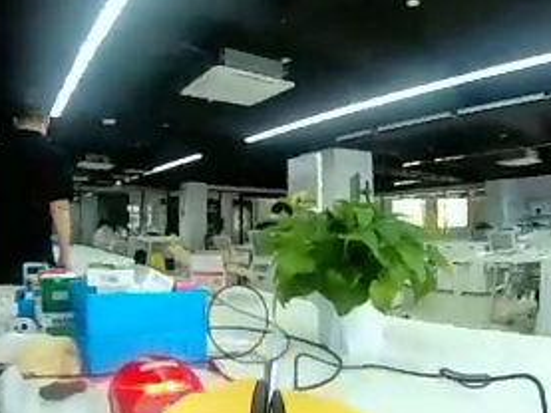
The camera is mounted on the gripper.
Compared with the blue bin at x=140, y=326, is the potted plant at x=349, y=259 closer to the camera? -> no
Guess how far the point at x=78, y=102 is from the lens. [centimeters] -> about 488.7 cm
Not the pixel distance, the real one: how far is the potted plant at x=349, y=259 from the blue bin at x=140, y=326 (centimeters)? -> about 37.8 cm
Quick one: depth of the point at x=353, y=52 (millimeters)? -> about 3678 mm
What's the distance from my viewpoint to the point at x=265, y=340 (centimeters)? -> about 88.7 cm
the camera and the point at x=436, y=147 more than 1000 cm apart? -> no
